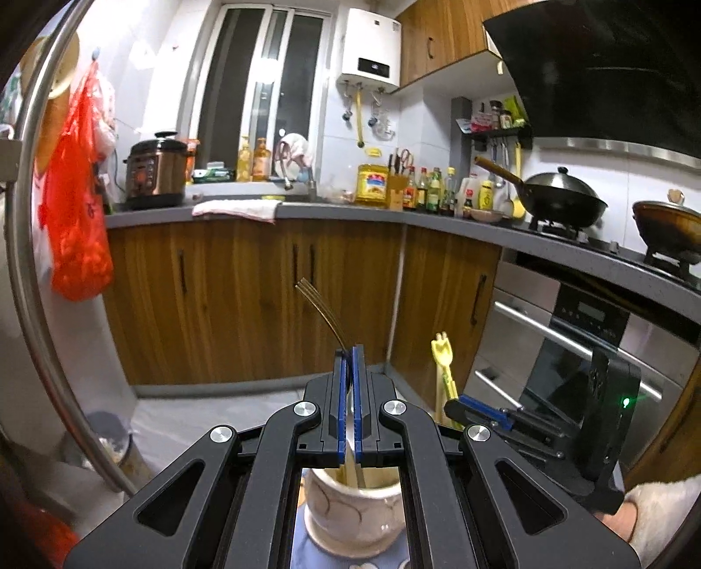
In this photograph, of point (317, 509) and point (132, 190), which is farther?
point (132, 190)

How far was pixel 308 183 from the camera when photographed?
1.272 m

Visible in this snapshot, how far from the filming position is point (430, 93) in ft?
3.933

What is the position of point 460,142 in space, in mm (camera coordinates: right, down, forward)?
(619, -832, 1273)

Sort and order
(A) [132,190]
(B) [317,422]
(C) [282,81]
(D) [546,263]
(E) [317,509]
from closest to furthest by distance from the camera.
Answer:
(B) [317,422]
(E) [317,509]
(D) [546,263]
(A) [132,190]
(C) [282,81]

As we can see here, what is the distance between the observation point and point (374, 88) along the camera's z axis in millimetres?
1280

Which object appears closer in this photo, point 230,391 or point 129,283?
point 129,283

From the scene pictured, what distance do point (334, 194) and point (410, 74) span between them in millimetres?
841

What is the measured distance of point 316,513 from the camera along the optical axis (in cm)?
15.0

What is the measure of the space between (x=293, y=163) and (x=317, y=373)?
98.0 cm

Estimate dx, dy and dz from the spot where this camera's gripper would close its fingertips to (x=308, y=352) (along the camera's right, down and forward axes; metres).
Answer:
(-0.175, 0.228, 0.957)

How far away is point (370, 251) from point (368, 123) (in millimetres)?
890

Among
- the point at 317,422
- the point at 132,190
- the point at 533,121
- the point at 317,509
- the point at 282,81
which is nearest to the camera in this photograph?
the point at 317,422

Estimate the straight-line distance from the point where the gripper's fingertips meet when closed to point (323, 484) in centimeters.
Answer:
9.0

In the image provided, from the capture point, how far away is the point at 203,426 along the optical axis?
0.843 m

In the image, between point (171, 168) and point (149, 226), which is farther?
point (171, 168)

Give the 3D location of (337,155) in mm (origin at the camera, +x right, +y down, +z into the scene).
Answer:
(-76, -752, 1388)

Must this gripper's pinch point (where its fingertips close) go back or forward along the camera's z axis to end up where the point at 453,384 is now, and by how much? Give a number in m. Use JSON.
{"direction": "forward", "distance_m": 0.089}

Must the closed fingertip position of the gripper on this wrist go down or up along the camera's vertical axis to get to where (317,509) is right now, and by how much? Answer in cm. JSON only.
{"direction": "down", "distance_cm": 12.8}

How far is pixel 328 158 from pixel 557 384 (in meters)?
1.458

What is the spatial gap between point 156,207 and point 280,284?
1.857ft

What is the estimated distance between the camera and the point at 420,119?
49.31 inches

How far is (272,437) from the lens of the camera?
6.4 centimetres

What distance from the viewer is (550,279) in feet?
1.630

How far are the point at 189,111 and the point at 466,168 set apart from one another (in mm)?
1651

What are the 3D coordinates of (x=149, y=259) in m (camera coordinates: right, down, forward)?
(-0.690, -0.100, 0.730)

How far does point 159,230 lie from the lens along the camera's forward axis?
0.716 meters
